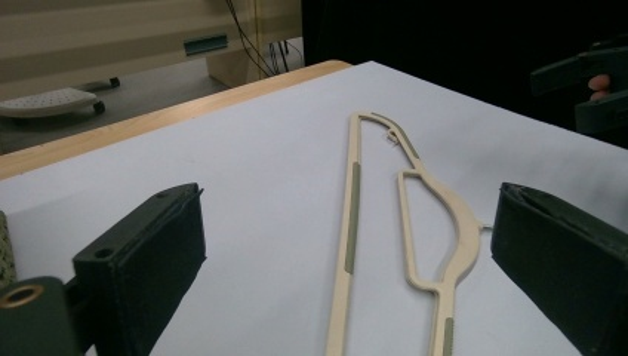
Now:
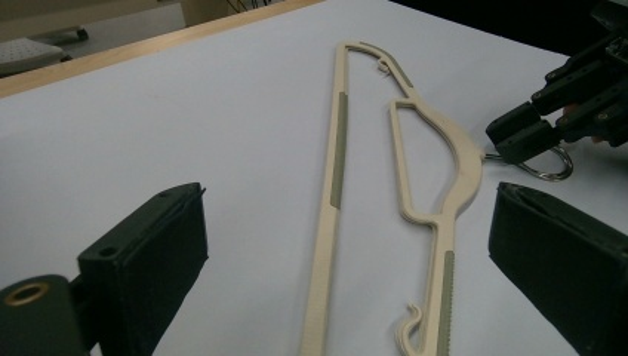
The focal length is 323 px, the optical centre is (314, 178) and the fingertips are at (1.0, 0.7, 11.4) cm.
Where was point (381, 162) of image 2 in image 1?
[389, 230]
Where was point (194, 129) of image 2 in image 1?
[224, 193]
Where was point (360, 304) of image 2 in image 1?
out of view
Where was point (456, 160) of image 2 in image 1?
[457, 230]
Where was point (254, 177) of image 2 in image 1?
[275, 240]
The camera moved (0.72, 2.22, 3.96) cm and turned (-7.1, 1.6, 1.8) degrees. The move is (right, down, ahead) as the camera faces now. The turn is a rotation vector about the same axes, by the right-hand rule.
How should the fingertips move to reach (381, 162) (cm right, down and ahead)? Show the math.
In image 1: (389, 230)
Lens distortion: small
Without the rotation = (389, 230) rotated by (7.1, -1.6, -1.8) degrees = (380, 187)
Shift in y = 187 - 162 = 25 px
Pixels from centre = 187 - 178 = 9 px
Depth = (focal length * move down - pixels from centre * move ahead) / shift = (323 * 2.22 - 9 * 3.96) / 25 = (717.06 - 35.64) / 25 = 681.42 / 25 = 27.3 cm
Right of the camera = (x - centre x) * depth / focal length = (381 - 314) * 27.3 / 323 = 5.7 cm
Down from the camera = (y - centre y) * depth / focal length = (162 - 178) * 27.3 / 323 = -1.4 cm
From the fingertips = (right, down, depth) - fingertips = (5.7, -1.4, 27.3) - (1.0, 0.7, 11.4) = (4.7, -2.1, 15.9) cm
Is that point where the fingertips would close? no
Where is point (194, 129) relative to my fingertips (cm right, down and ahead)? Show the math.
In image 1: (224, 193)
Lens distortion: small
Without the rotation = (224, 193) rotated by (7.1, -1.6, -1.8) degrees = (214, 156)
Shift in y = 156 - 129 = 27 px
Pixels from centre = 156 - 178 = -22 px
Depth = (focal length * move down - pixels from centre * move ahead) / shift = (323 * 2.22 - (-22) * 3.96) / 27 = (717.06 - (-87.12)) / 27 = 804.18 / 27 = 29.8 cm
Right of the camera = (x - centre x) * depth / focal length = (194 - 314) * 29.8 / 323 = -11.1 cm
Down from the camera = (y - centre y) * depth / focal length = (129 - 178) * 29.8 / 323 = -4.5 cm
From the fingertips = (right, down, depth) - fingertips = (-11.1, -4.5, 29.8) - (1.0, 0.7, 11.4) = (-12.1, -5.2, 18.4) cm
Is that point where the fingertips would close? no
